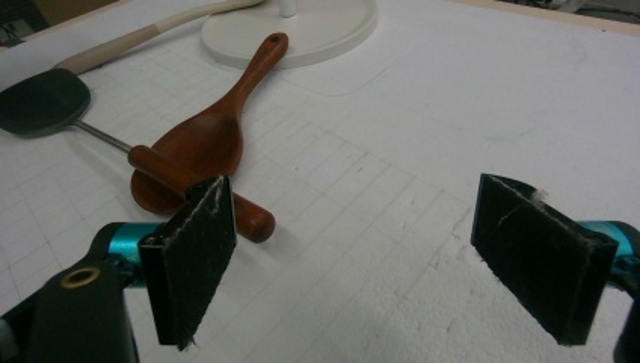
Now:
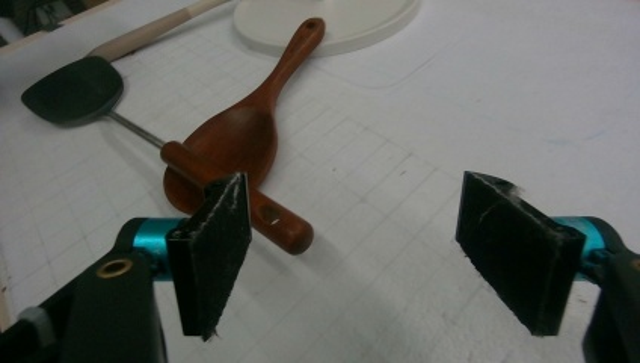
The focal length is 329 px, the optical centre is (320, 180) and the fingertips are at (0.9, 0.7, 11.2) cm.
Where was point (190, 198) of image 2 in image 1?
[158, 199]
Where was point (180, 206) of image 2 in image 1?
[147, 207]
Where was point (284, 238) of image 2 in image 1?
[247, 227]
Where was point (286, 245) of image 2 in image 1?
[249, 234]
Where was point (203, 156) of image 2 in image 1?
[171, 158]
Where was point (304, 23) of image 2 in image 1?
[268, 37]
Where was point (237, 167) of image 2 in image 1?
[205, 168]
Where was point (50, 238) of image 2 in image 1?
[11, 244]
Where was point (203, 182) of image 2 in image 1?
[171, 182]
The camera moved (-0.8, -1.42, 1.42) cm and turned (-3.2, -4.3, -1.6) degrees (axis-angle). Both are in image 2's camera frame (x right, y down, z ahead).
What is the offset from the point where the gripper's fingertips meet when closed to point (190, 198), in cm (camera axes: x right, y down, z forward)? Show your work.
Same point in image 1: (158, 199)
Lens distortion: small
With the camera's turn undone = (158, 199) rotated by (3.2, 4.3, 1.6) degrees = (188, 176)
Parallax in y = 176 - 198 = -22 px
Pixels from centre = 176 - 180 = -4 px
Depth = (focal length · move down - pixels from centre · move ahead) / parallax = (329 · (-1.42) - (-4) · 1.42) / (-22) = (-467.18 - (-5.68)) / (-22) = -461.5 / (-22) = 21.0 cm
Right of the camera = (x - centre x) · depth / focal length = (190 - 320) · 21.0 / 329 = -8.3 cm
Down from the camera = (y - centre y) · depth / focal length = (198 - 180) · 21.0 / 329 = 1.1 cm
Offset = (right, down, depth) - fingertips = (-8.3, 1.1, 21.0) - (0.9, 0.7, 11.2) = (-9.2, 0.4, 9.8) cm
Between the fingers? no
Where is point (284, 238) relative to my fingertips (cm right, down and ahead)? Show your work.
Same point in image 1: (247, 227)
Lens distortion: small
With the camera's turn undone = (247, 227) rotated by (3.2, 4.3, 1.6) degrees = (272, 206)
Parallax in y = 206 - 238 = -32 px
Pixels from centre = 206 - 180 = 26 px
Depth = (focal length · move down - pixels from centre · move ahead) / parallax = (329 · (-1.42) - 26 · 1.42) / (-32) = (-467.18 - 36.92) / (-32) = -504.1 / (-32) = 15.8 cm
Right of the camera = (x - centre x) · depth / focal length = (284 - 320) · 15.8 / 329 = -1.7 cm
Down from the camera = (y - centre y) · depth / focal length = (238 - 180) · 15.8 / 329 = 2.8 cm
Offset = (right, down, depth) - fingertips = (-1.7, 2.8, 15.8) - (0.9, 0.7, 11.2) = (-2.6, 2.1, 4.6) cm
Between the fingers? no
